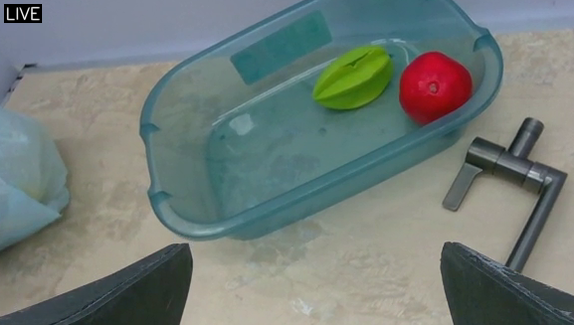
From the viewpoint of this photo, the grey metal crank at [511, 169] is 0.383 m away.
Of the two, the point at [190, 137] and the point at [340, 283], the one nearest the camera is the point at [340, 283].
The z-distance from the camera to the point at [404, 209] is 0.424 m.
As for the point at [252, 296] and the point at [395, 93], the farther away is the point at [395, 93].
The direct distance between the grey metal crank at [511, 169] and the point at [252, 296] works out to 0.278 m.
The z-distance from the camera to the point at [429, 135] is 0.367 m.
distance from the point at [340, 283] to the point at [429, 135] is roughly 0.162 m
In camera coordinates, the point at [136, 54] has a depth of 0.735 m.
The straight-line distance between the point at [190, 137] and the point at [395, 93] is 0.255 m.
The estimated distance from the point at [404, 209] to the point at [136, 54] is 0.528 m.
